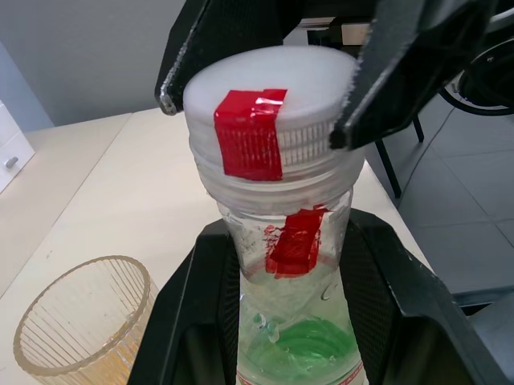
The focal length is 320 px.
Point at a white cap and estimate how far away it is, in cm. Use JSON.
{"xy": [315, 74], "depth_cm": 6.1}
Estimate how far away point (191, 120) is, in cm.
5.9
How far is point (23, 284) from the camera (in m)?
0.320
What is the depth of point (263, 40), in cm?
8.7
